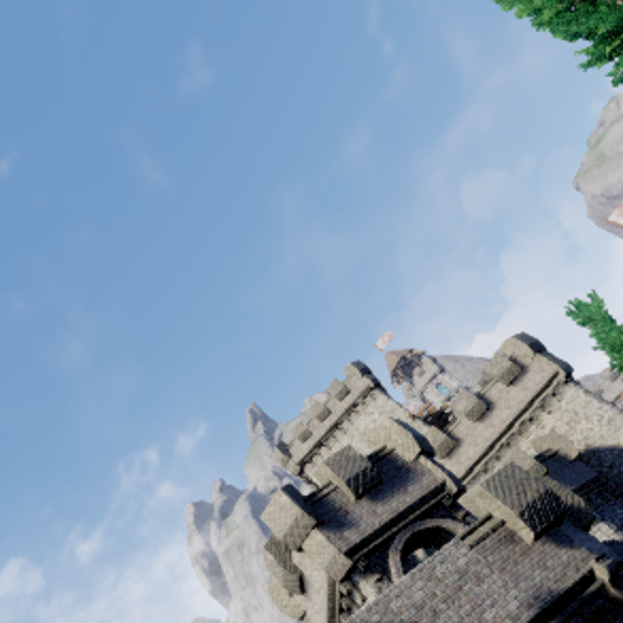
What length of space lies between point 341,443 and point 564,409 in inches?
879

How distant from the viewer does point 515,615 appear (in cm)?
1631

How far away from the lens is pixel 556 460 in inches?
1507

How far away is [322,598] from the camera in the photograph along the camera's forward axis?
2372 centimetres

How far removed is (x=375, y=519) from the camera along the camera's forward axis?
23280 millimetres

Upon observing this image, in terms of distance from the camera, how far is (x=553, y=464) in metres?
37.9

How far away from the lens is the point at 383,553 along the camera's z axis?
22.8m

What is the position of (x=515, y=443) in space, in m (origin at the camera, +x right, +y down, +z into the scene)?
(11.72, 8.27, 42.59)

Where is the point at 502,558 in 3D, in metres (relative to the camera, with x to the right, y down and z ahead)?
(4.65, 6.35, 17.57)

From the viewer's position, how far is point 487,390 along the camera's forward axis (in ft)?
146

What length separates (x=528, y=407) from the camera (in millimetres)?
43152

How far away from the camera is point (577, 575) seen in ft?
56.8

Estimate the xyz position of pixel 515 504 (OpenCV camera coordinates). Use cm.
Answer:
(505, 513, 1813)
